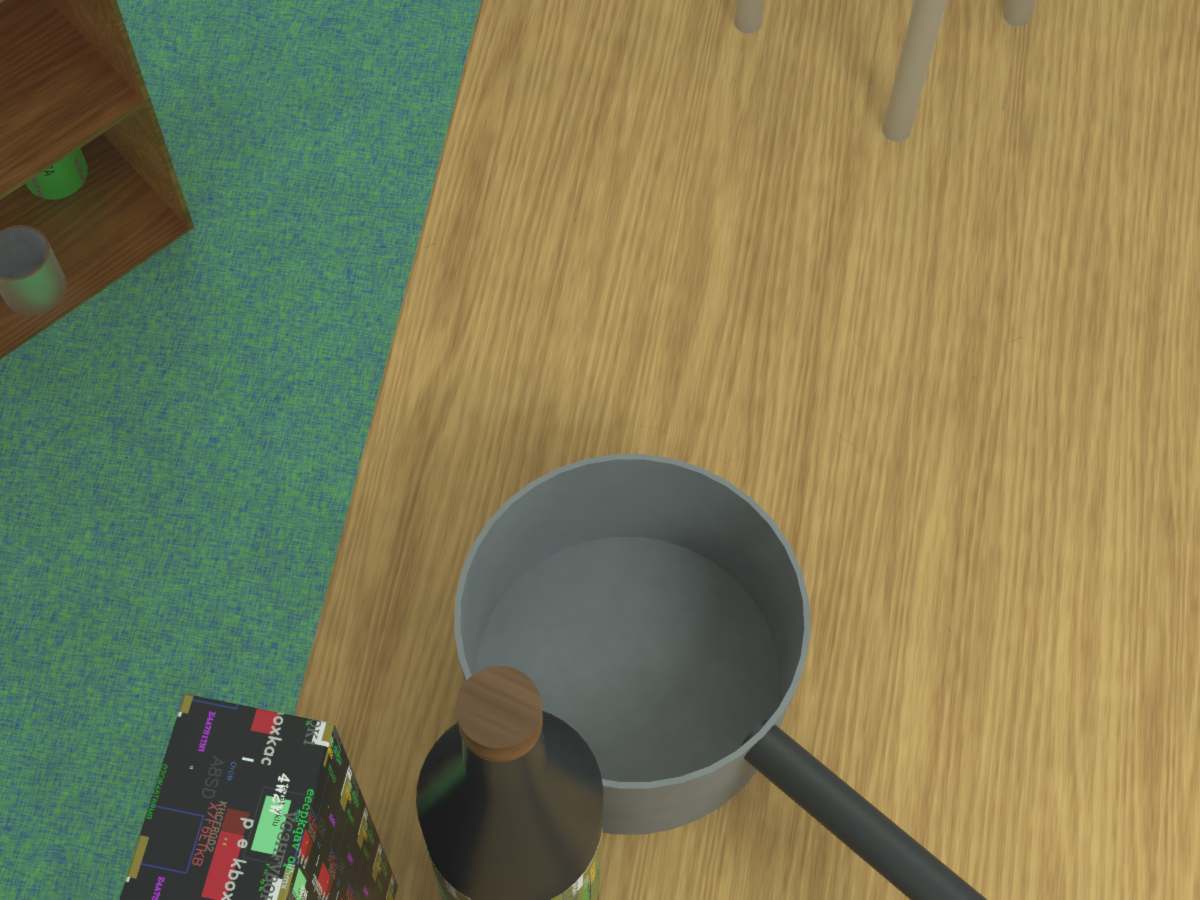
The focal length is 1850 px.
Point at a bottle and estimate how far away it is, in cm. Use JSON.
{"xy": [511, 798], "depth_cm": 69.3}
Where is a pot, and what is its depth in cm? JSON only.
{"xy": [667, 647], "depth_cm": 96.8}
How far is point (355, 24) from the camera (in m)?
2.290
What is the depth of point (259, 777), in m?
0.667
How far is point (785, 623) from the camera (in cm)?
93.3
